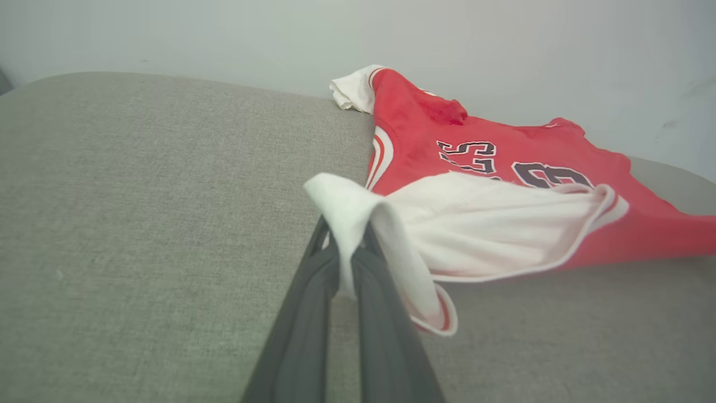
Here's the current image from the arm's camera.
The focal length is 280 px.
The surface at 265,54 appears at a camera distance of 478 mm.
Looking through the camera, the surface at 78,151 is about 205 mm away.
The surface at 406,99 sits 304 mm from the camera.
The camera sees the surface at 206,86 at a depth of 320 mm.
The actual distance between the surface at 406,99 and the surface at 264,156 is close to 166 mm.
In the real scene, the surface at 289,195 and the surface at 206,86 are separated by 209 mm, point to point.
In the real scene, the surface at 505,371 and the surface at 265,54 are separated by 531 mm, point to point.
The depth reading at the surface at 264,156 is 237 mm.
